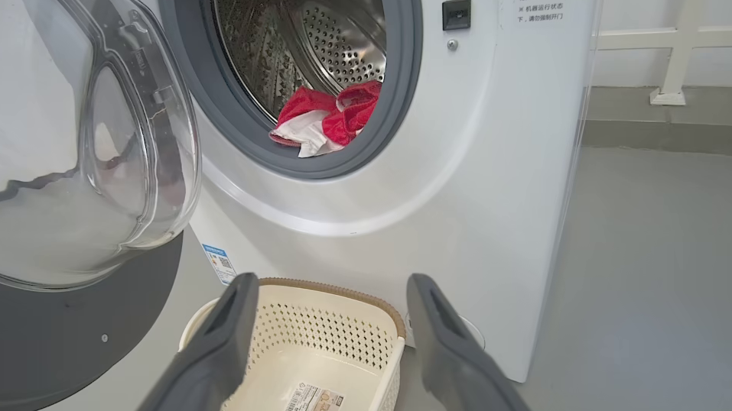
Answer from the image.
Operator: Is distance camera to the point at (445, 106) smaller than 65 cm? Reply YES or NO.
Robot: YES
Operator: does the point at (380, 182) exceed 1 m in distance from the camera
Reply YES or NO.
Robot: NO
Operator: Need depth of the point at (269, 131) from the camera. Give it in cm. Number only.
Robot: 51.2
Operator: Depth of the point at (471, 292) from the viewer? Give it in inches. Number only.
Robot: 17.1
